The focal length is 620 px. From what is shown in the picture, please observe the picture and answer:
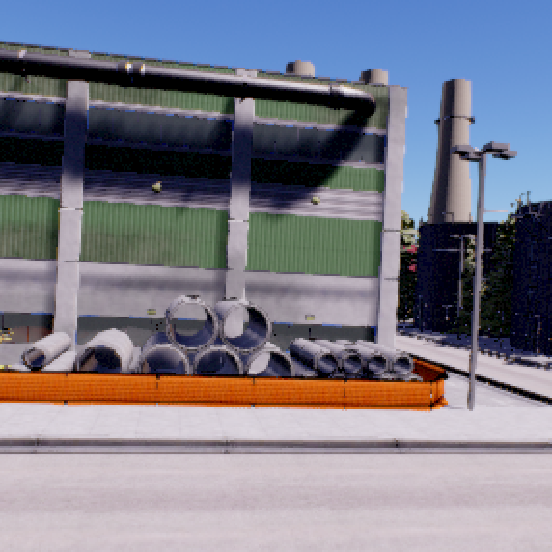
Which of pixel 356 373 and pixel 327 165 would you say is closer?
pixel 356 373

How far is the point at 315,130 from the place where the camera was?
3176 centimetres

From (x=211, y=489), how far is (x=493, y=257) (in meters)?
53.0

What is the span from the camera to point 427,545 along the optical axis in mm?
11403

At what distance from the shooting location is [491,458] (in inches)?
695

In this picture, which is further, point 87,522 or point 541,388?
point 541,388

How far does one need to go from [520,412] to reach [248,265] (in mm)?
14286

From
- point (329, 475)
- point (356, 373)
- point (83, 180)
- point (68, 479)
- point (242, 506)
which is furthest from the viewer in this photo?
point (83, 180)

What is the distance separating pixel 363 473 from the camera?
15567mm

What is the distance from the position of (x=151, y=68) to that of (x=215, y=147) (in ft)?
15.6

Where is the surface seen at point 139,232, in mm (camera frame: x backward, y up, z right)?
(-30087, 2133, -6644)

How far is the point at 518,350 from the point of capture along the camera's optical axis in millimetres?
51384

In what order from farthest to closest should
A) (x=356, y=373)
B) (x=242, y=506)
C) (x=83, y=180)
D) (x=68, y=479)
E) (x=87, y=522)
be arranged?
(x=83, y=180) → (x=356, y=373) → (x=68, y=479) → (x=242, y=506) → (x=87, y=522)

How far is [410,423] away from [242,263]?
13.2 meters

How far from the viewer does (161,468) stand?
1518 centimetres

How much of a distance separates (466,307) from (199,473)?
53.5 meters

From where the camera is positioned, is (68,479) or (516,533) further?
(68,479)

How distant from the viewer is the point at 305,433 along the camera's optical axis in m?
18.4

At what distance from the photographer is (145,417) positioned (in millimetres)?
19317

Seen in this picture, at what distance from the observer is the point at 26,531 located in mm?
11081

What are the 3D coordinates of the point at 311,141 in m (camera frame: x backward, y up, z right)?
(-31.73, 6.90, 1.81)

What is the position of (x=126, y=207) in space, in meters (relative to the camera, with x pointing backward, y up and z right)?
(-29.98, 3.34, -7.28)

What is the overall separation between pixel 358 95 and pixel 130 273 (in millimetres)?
14109
